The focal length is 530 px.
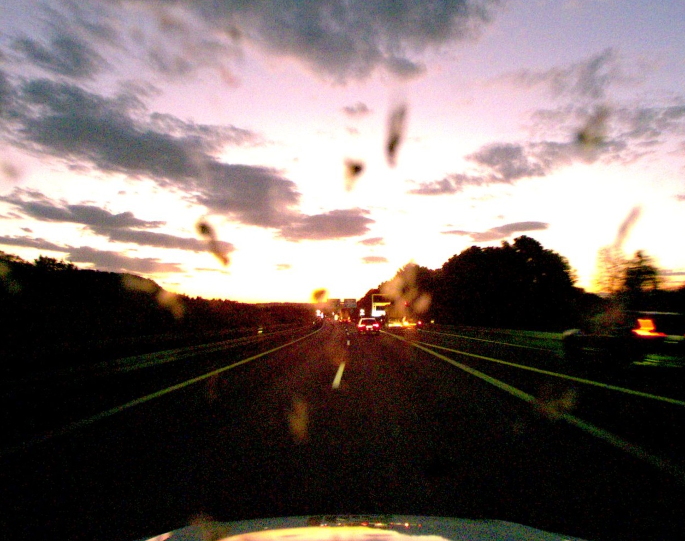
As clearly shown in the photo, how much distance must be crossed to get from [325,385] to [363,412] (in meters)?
3.57

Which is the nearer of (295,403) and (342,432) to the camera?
(342,432)

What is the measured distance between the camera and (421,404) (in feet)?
29.9

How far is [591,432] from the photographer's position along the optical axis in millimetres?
6604

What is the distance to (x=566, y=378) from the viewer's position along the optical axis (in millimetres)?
12033

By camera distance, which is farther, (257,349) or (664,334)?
(257,349)

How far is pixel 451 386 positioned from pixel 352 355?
33.4 feet

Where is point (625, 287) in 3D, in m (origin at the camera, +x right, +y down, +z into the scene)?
(18.72, 1.11, 35.08)

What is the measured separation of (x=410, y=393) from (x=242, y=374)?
20.2ft

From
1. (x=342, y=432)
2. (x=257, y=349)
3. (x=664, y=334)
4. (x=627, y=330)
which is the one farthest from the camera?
(x=257, y=349)

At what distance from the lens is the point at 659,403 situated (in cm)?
857

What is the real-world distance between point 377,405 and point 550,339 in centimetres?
2099

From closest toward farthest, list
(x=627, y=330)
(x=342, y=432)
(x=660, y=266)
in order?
(x=342, y=432) → (x=627, y=330) → (x=660, y=266)

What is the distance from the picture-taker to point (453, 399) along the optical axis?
9401 mm

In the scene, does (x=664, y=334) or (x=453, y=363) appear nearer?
(x=664, y=334)

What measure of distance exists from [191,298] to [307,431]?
48.4 ft

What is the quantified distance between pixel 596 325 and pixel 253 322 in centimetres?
1738

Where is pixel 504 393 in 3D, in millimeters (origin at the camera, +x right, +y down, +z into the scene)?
(3106, 2325, 10020)

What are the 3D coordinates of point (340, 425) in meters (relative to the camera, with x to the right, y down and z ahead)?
(-0.04, 2.17, 7.35)

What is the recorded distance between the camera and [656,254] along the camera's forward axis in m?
34.8

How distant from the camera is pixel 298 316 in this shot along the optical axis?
58256 millimetres

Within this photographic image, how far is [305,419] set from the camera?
7.77 m

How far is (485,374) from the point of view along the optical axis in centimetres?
1332
